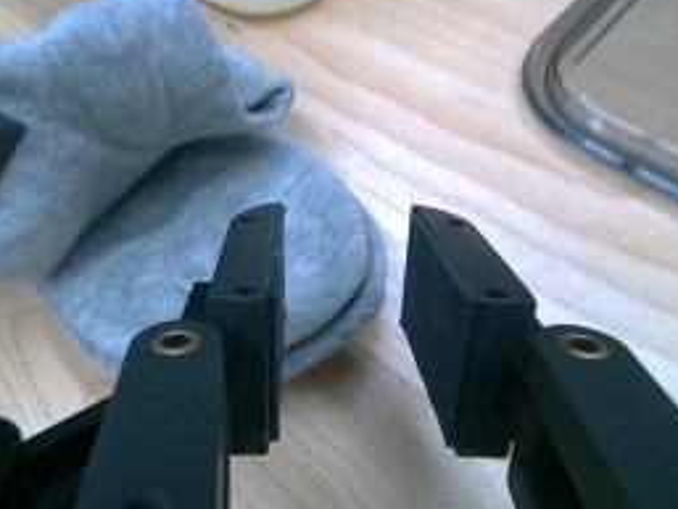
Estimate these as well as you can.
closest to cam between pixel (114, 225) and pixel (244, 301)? pixel (244, 301)
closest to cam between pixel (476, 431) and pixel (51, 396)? pixel (476, 431)
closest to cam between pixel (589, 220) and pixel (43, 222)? pixel (43, 222)
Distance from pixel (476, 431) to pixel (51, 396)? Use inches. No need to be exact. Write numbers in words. four inches
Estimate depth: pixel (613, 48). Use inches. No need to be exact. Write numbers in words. seven inches
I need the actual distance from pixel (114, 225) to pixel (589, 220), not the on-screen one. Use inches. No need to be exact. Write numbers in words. four inches
